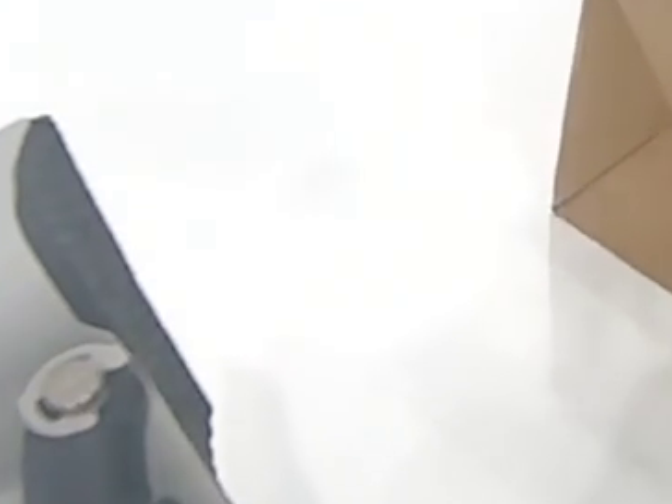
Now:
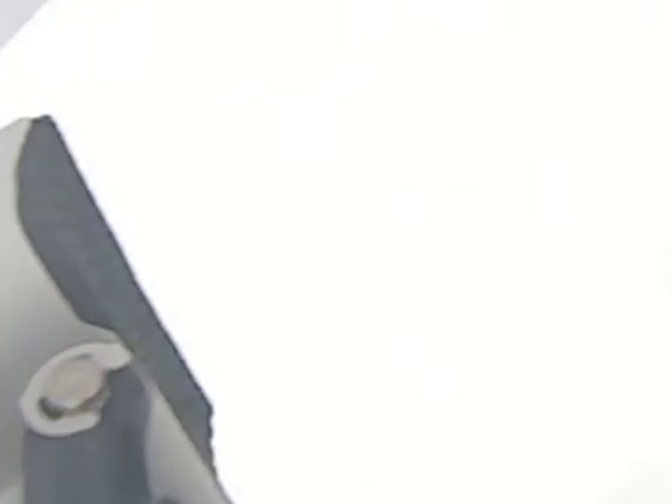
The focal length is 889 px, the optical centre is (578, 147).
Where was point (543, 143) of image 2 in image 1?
[313, 29]
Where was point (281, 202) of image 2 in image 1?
out of view
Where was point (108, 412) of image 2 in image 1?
on the gripper
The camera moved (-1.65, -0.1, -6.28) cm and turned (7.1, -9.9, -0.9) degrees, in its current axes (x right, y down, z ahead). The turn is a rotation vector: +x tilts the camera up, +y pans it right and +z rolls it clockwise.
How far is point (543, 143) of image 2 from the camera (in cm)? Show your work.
Match in image 1: (313, 29)
Lens distortion: small
Corrected for the turn = (313, 29) rotated by (-7.1, 9.9, 0.9) degrees = (476, 139)
Disparity in x = 476 - 543 = -67 px
Pixels from centre = 476 - 578 = -102 px
Depth = (focal length * move right - pixels from centre * move ahead) / disparity = (889 * (-1.65) - (-102) * (-6.28)) / (-67) = (-1466.85 - 640.56) / (-67) = -2107.41 / (-67) = 31.5 cm
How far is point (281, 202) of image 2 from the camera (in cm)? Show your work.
Match in image 1: out of view, so can't triangulate
Depth: about 28.9 cm
